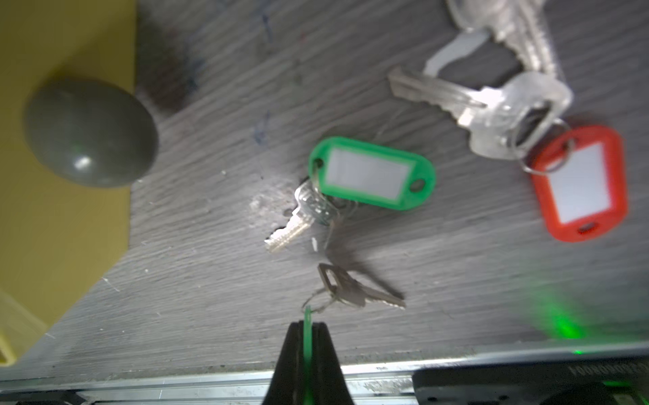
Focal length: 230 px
> Does moving the silver key at column 492, row 111 a short way to the right in the image take it farther from the green tag at column 363, row 172?
yes
> Suppose the robot spins its wrist half a turn around the camera's viewing axis. Would the silver key at column 492, row 111 then appear left or right of the green tag at column 363, row 172?
left
